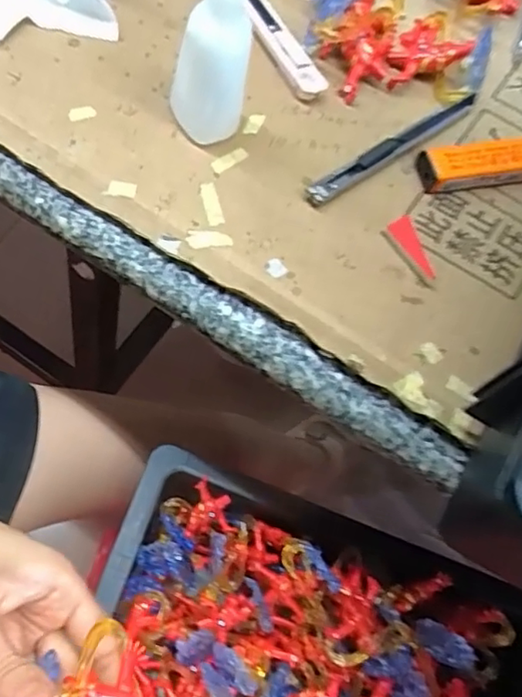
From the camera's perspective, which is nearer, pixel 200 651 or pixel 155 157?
pixel 155 157

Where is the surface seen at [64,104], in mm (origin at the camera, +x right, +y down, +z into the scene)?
(-119, -137, 335)

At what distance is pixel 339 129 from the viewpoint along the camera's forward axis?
0.38 metres

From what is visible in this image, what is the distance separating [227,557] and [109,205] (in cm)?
26.4

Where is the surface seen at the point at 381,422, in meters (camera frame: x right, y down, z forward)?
(0.053, 0.041, 0.305)

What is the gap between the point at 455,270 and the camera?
34.7 centimetres

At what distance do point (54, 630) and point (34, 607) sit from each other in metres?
0.01

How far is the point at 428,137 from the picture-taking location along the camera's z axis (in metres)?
0.39

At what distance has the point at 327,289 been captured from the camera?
31.9 cm

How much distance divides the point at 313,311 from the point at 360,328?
0.03 m

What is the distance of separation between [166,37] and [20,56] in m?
0.09

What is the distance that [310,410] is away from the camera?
1056mm

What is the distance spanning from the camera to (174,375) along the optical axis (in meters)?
1.06

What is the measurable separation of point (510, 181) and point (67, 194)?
24.6 centimetres

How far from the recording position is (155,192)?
1.051 feet

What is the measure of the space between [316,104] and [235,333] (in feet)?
0.51

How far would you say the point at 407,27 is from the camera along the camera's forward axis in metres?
0.43

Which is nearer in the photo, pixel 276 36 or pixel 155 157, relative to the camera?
pixel 155 157

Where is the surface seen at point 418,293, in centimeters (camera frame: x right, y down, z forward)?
(7.1, -2.3, 33.2)

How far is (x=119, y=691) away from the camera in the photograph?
19.8 cm
